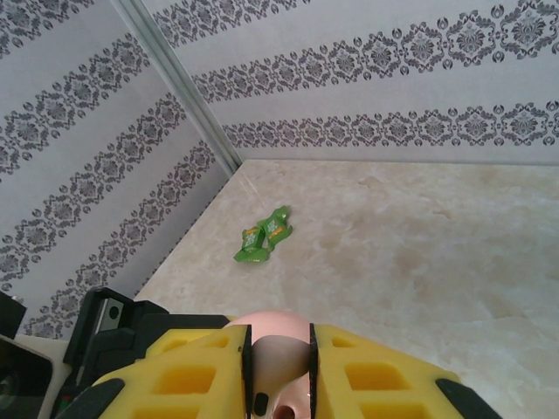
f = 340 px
Say the depth of the point at column 37, row 152.
Answer:
23.1in
Tell me the distance from the viewpoint to the point at column 69, row 136.
Answer:
24.5in
How far does the camera sit from the point at column 476, row 388?
Answer:
13.8in
Depth to the point at column 161, row 335, please.
Answer:
5.6in
For the log: distance between the point at column 476, row 388 and the point at column 37, row 152?
Answer:
28.5in
Estimate depth: the point at column 33, row 54.
Answer:
22.3in
How much distance separates the camera from the point at column 304, row 143?
Answer:
29.1in
Along the viewing direction, how far away is the point at column 468, row 44?
Answer:
17.3in
